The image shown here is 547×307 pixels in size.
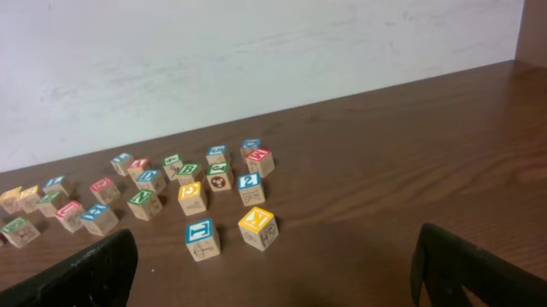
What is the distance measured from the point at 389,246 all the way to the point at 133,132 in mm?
568

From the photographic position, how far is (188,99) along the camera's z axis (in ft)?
1.944

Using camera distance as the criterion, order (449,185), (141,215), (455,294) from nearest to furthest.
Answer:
(455,294) < (449,185) < (141,215)

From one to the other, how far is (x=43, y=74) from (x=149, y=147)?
249 millimetres

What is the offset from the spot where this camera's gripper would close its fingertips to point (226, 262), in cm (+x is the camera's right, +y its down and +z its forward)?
(-4.8, 8.5, 20.5)

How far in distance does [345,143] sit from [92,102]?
1.719 feet

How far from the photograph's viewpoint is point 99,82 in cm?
56.3

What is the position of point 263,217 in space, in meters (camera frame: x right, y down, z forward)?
(-0.008, 0.071, 0.302)

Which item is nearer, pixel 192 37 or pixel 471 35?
pixel 192 37

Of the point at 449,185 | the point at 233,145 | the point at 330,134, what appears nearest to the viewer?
the point at 449,185

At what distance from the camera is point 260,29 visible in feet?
1.763

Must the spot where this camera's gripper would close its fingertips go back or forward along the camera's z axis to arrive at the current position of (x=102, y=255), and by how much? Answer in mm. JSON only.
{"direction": "back", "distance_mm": 18}

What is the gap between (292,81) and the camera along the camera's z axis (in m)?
0.592

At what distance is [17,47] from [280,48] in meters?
0.503

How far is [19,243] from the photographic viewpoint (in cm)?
39.0

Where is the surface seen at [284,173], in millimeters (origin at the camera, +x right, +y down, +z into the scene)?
(20, 32, 414)

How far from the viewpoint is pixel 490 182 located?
0.316m

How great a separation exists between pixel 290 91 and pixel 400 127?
0.242 metres

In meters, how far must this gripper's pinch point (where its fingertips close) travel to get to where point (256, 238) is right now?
0.209

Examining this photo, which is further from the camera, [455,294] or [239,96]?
[239,96]

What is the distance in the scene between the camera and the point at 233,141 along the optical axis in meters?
0.536

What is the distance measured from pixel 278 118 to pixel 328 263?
36.2cm

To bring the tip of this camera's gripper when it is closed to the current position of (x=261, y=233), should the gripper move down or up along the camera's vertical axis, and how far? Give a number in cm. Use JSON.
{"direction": "down", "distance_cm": 5.0}

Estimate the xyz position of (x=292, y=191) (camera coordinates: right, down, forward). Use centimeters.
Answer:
(3.0, 5.3, 37.6)

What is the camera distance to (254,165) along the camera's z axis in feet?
1.354

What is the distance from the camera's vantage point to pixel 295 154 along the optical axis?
1.484 ft
